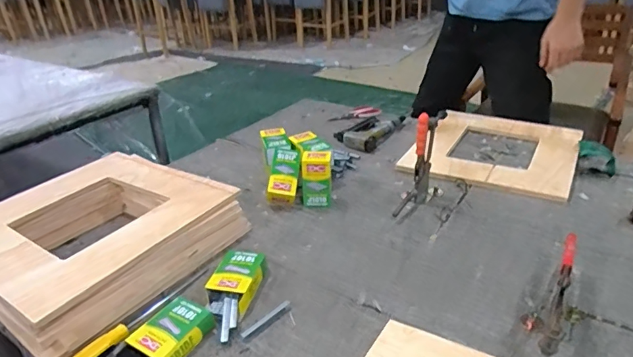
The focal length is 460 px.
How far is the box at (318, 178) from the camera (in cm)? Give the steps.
Edge pixels: (317, 150), (316, 207)
True span ≈ 13.0 cm
Span in pixels = √((317 − 316)² + (207 − 150)²) = 57 px
Distance from the camera = focal length × true span / span in pixels = 460 × 13.0 / 57 = 104.9 cm
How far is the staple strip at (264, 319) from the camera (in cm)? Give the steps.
Edge pixels: (241, 338), (289, 302)
True span ≈ 9.8 cm
Span in pixels = √((289 − 241)² + (338 − 302)²) = 60 px
Distance from the camera = focal length × true span / span in pixels = 460 × 9.8 / 60 = 75.1 cm
